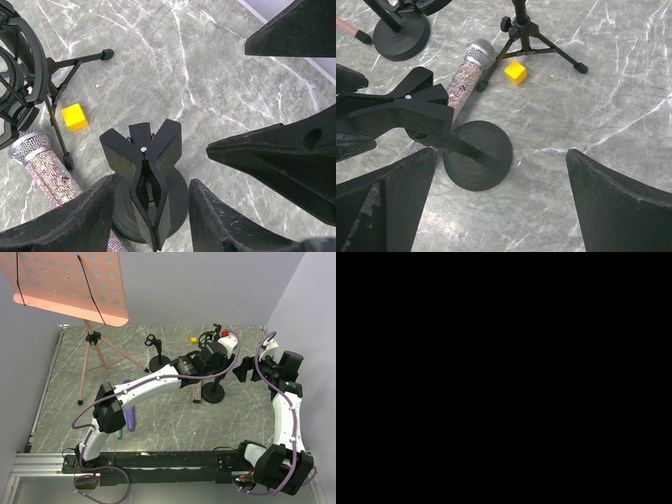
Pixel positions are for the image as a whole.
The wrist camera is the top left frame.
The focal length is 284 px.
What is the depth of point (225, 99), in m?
0.416
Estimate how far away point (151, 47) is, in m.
0.428
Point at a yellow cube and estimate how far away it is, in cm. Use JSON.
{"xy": [74, 116], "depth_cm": 36.9}
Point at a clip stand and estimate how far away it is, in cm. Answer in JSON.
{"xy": [147, 167], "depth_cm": 15.9}
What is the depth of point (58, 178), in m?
0.335
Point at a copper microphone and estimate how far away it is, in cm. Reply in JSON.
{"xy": [61, 180], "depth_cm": 33.5}
